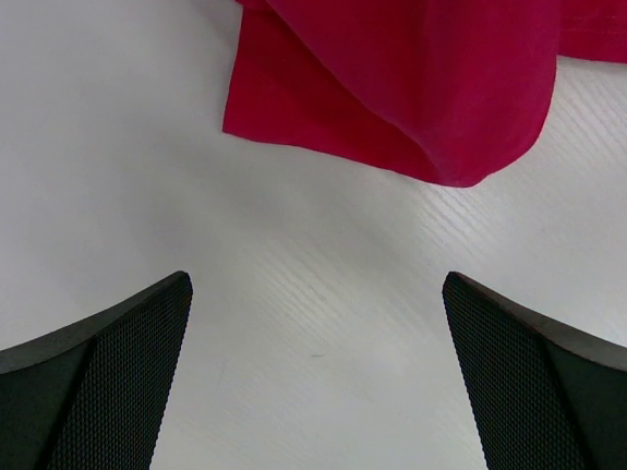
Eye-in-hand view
Q: More than 9 cm between the camera and point (533, 152)? True or false?
A: True
Q: need distance point (249, 86) to point (118, 314)
I need it in centimeters.
A: 12.6 cm
Q: Is point (134, 381) nearer the camera than point (430, 227), or is it the reverse?
A: Point (134, 381)
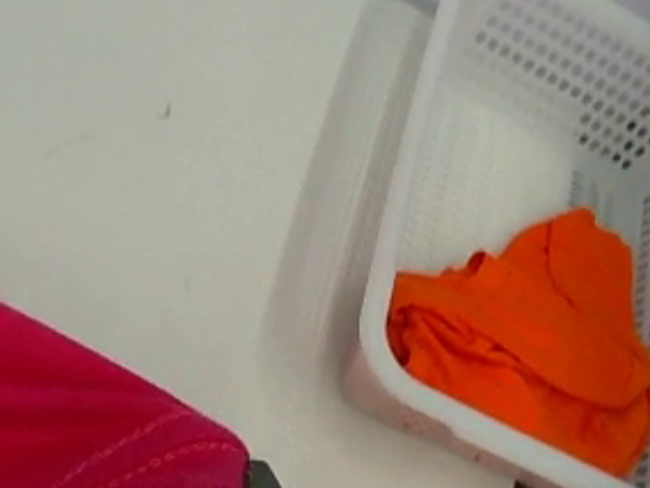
Q: More than 100 cm between the camera and point (376, 450)? True or false?
A: False
Q: need distance point (413, 289) to point (376, 450)
I need it in centimeters.
A: 9.9 cm
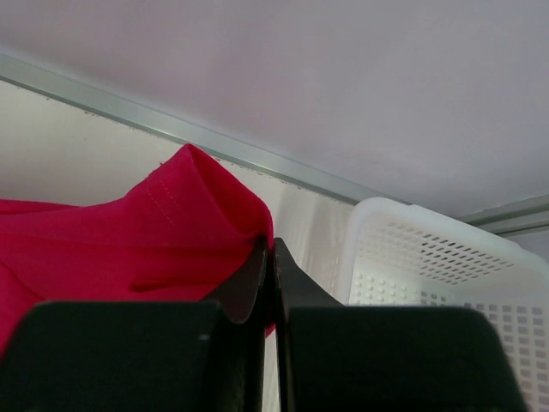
Q: More than 7 cm between the camera and point (279, 259)? True or false?
A: True
Q: need distance point (198, 165) to point (372, 21)
I need it in centimeters.
A: 14.9 cm
